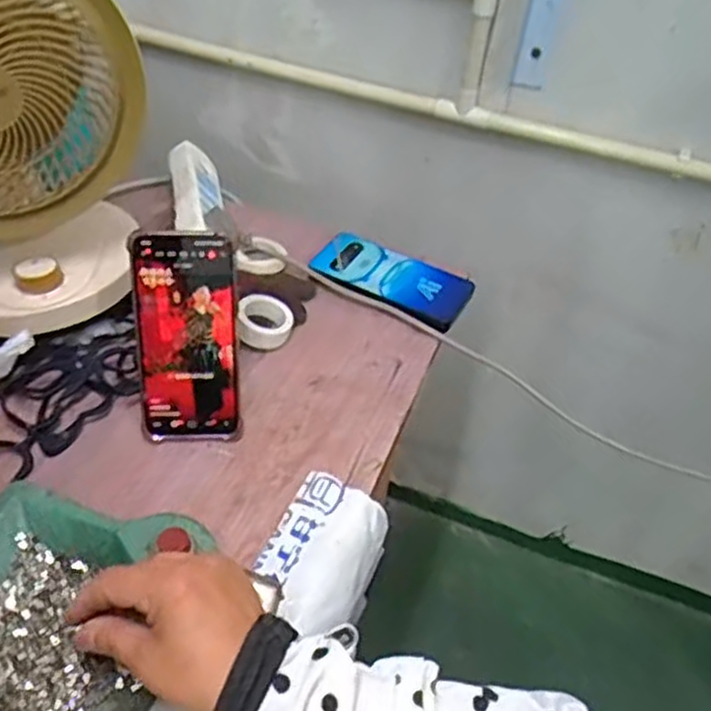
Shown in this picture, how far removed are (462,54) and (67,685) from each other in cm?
70.5

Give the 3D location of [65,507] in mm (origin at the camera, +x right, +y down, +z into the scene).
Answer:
(-184, 97, 462)

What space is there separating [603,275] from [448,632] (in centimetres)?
71.9

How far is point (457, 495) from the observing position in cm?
139.0

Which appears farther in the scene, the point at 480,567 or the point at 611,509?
the point at 480,567

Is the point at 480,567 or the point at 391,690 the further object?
the point at 480,567

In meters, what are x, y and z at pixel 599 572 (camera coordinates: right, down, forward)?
(0.457, 0.407, 1.362)

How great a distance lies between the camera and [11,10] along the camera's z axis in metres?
0.495

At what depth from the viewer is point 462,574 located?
1.378m

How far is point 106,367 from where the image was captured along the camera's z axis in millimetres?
628

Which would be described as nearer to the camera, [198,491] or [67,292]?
[198,491]

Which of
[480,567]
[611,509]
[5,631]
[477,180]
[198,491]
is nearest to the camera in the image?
[5,631]

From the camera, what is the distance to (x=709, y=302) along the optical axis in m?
0.952

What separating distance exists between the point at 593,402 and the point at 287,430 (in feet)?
2.271

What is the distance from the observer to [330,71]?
89.2cm

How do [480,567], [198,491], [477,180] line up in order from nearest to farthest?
[198,491] < [477,180] < [480,567]

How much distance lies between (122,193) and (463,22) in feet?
1.423

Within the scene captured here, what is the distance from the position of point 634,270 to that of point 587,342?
0.162m

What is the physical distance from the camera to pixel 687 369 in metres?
1.050

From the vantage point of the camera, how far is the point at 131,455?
0.579 meters

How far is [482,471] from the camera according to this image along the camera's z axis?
1.337m

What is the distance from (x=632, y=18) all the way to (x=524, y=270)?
0.357 meters

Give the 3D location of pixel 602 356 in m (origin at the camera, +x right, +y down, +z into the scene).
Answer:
(0.374, 0.002, 1.100)
